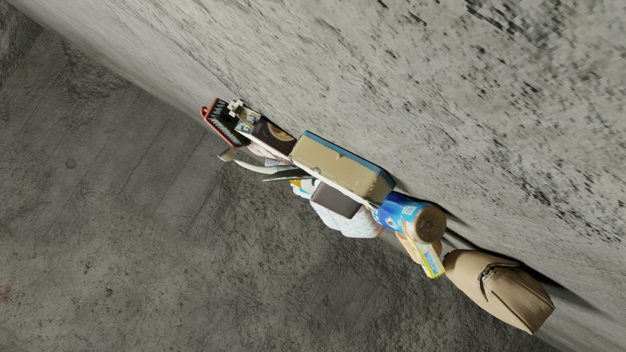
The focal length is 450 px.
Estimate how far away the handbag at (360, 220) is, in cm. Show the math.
Edges: (317, 214), (382, 226)
Actual size ≈ 14.9 cm
Size in pixels = sqrt((382 - 317)^2 + (226 - 214)^2) = 66 px
Distance = focal length * actual size / size in pixels = 450 * 14.9 / 66 = 101.6 cm
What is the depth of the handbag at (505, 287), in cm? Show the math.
Edges: (452, 250), (544, 323)
Actual size ≈ 20.9 cm
Size in pixels = sqrt((544 - 452)^2 + (323 - 250)^2) = 117 px
Distance = focal length * actual size / size in pixels = 450 * 20.9 / 117 = 80.4 cm
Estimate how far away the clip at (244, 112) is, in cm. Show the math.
Edges: (229, 103), (255, 121)
Actual size ≈ 6.5 cm
Size in pixels = sqrt((255 - 229)^2 + (121 - 103)^2) = 32 px
Distance = focal length * actual size / size in pixels = 450 * 6.5 / 32 = 91.4 cm
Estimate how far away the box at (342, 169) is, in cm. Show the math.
Edges: (296, 142), (388, 195)
Actual size ≈ 17.4 cm
Size in pixels = sqrt((388 - 296)^2 + (195 - 142)^2) = 106 px
Distance = focal length * actual size / size in pixels = 450 * 17.4 / 106 = 73.9 cm
